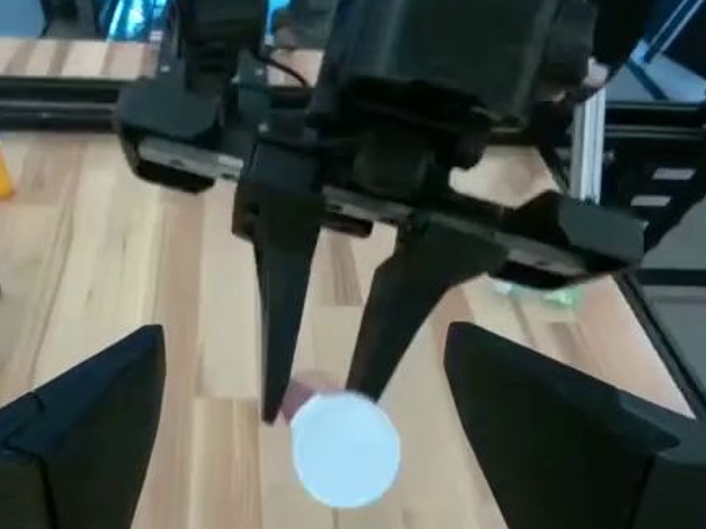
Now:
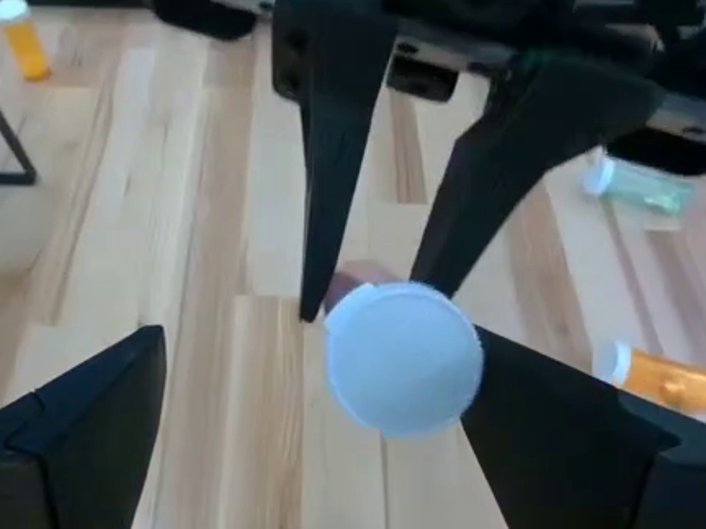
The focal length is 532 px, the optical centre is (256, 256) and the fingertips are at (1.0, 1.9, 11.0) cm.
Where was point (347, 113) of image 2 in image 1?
[293, 261]
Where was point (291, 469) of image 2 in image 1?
out of view
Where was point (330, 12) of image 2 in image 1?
[278, 192]
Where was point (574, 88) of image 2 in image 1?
[453, 241]
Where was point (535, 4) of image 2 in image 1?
[419, 186]
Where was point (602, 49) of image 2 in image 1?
[470, 212]
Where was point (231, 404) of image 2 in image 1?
[193, 503]
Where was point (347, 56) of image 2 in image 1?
[289, 223]
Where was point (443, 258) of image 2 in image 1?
[373, 363]
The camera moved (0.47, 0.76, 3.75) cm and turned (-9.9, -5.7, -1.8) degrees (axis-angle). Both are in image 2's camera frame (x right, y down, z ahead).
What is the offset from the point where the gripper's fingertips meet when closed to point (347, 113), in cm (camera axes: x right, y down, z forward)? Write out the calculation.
Match in image 1: (293, 261)
Lens distortion: small
Without the rotation = (293, 261) rotated by (9.9, 5.7, 1.8) degrees = (349, 170)
Parallax in y = 170 - 113 = 57 px
Pixels from centre = 170 - 256 = -86 px
Depth = (focal length · move down - pixels from centre · move ahead) / parallax = (532 · 0.76 - (-86) · 3.75) / 57 = (404.32 - (-322.5)) / 57 = 726.82 / 57 = 12.8 cm
Right of the camera = (x - centre x) · depth / focal length = (347 - 256) · 12.8 / 532 = 2.2 cm
Down from the camera = (y - centre y) · depth / focal length = (113 - 256) · 12.8 / 532 = -3.4 cm
From the fingertips = (right, down, depth) - fingertips = (2.2, -3.4, 12.8) - (1.0, 1.9, 11.0) = (1.2, -5.3, 1.8) cm
If I closed now, would that point be between the fingertips? no
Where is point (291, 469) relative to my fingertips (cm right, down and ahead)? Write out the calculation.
Match in image 1: out of view, so can't triangulate
Depth ≈ 28.9 cm
Right of the camera = (x - centre x) · depth / focal length = (291 - 256) · 28.9 / 532 = 1.9 cm
Down from the camera = (y - centre y) · depth / focal length = (469 - 256) · 28.9 / 532 = 11.6 cm
From the fingertips = (right, down, depth) - fingertips = (1.9, 11.6, 28.9) - (1.0, 1.9, 11.0) = (0.9, 9.7, 17.9) cm
If I closed now, would that point be between the fingertips? no
